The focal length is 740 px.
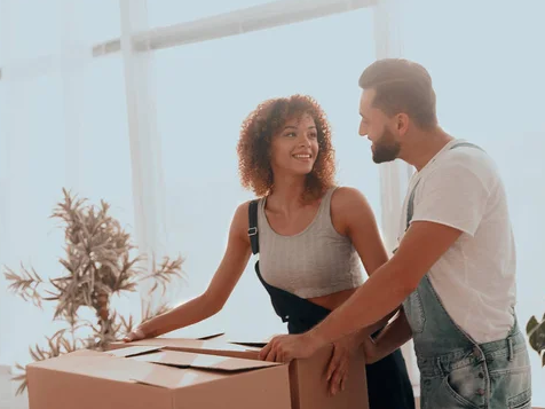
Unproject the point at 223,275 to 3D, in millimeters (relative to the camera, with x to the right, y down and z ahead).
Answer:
(-131, 191, 1994)

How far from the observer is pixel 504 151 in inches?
97.9

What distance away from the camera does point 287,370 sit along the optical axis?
1.31 m

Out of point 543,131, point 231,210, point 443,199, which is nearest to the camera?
point 443,199

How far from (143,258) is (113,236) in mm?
317

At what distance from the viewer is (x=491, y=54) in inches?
97.8

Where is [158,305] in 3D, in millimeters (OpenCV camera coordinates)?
(-494, 437, 3201)

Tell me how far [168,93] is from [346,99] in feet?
2.99

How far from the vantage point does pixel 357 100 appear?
273 cm

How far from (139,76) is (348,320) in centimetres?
220

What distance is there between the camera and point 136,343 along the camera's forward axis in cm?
162

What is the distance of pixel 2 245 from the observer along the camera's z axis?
380 centimetres

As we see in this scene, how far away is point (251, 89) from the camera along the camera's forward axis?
9.92 feet

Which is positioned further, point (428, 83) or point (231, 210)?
point (231, 210)

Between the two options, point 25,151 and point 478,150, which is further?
point 25,151

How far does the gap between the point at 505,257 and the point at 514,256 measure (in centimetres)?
8

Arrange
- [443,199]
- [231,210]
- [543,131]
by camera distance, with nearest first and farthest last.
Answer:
[443,199], [543,131], [231,210]

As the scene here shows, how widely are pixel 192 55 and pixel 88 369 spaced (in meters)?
2.10

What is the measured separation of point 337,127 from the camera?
2.74m

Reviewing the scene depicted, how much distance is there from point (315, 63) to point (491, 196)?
1489 millimetres

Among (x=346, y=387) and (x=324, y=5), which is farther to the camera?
(x=324, y=5)

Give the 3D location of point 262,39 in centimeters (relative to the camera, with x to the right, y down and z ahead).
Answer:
(-4, -66, 299)

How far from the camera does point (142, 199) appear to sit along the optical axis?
3317 mm
